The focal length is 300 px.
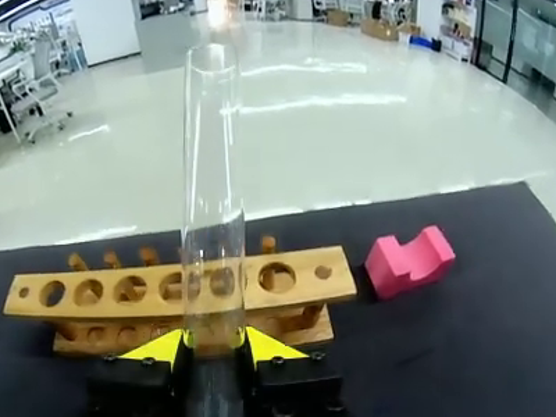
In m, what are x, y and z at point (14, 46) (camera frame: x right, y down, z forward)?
(-3.603, -2.511, 2.450)

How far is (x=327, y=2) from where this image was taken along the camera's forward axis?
5040 mm

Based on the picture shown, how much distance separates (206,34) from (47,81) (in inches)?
120.09

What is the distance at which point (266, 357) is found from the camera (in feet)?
0.30

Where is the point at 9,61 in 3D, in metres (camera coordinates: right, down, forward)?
(-3.331, -2.055, 2.238)

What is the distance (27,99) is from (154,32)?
1.70 meters

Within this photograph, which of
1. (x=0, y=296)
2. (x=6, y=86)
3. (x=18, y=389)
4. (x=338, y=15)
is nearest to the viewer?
(x=18, y=389)

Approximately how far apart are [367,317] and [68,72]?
553.7cm

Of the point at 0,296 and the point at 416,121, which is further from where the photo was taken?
the point at 416,121

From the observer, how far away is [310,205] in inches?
60.95

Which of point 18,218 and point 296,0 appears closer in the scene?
point 18,218

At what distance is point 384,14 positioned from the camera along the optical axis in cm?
483.3

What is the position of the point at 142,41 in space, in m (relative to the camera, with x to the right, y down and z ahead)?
(-1.522, -2.075, 2.861)

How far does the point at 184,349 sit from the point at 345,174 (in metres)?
1.75

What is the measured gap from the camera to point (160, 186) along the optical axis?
1603 mm

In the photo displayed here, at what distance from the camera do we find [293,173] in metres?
1.74

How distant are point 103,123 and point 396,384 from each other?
2785 millimetres

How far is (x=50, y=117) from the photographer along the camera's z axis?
87.92 inches

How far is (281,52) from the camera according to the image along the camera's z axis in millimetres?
3641

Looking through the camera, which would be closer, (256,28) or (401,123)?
(401,123)

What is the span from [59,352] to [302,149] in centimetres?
186.6

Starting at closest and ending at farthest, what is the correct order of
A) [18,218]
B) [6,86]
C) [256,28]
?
[18,218] < [6,86] < [256,28]

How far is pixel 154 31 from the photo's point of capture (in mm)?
2839
